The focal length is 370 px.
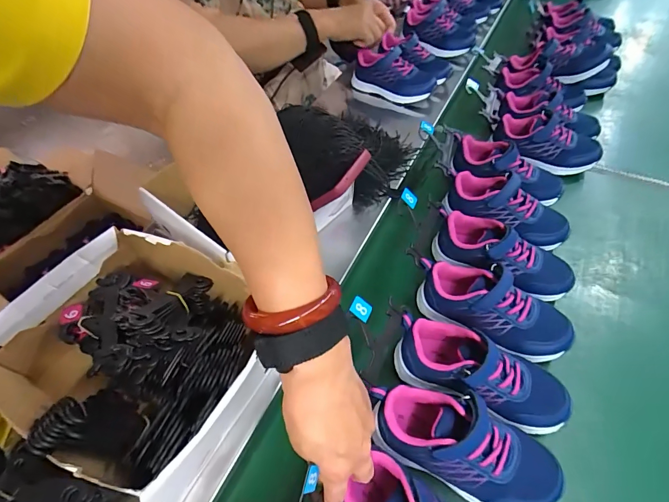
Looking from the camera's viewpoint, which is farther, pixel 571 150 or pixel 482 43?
pixel 482 43

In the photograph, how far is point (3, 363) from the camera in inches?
14.68

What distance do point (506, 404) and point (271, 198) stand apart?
0.999 ft

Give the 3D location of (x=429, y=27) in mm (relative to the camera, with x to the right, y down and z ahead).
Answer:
(201, -474, 786)

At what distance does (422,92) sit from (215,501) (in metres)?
0.682

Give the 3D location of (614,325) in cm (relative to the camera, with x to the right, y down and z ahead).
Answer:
(34.5, 9.2, 46.2)

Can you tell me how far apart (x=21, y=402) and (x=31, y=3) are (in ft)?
1.268

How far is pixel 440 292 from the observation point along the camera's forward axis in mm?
433

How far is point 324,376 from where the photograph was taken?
0.255 m

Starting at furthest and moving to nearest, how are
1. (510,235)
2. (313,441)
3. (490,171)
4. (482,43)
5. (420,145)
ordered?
(482,43) → (420,145) → (490,171) → (510,235) → (313,441)

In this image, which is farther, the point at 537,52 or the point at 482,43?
the point at 482,43

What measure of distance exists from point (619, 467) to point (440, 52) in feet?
2.532

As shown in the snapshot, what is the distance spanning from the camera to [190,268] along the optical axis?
16.65 inches

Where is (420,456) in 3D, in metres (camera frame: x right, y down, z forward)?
(0.076, 0.183, 0.336)

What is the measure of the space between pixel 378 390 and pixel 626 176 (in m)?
0.563

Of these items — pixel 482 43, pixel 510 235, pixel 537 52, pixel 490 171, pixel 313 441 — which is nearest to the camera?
pixel 313 441

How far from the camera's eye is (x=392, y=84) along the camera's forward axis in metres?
0.706

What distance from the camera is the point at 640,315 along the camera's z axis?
0.471 m

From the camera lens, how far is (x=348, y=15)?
2.174 ft

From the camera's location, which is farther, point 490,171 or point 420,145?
point 420,145

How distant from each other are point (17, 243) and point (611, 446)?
156.0 cm

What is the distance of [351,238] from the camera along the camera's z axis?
52.4cm

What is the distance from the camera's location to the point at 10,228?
47.36 inches
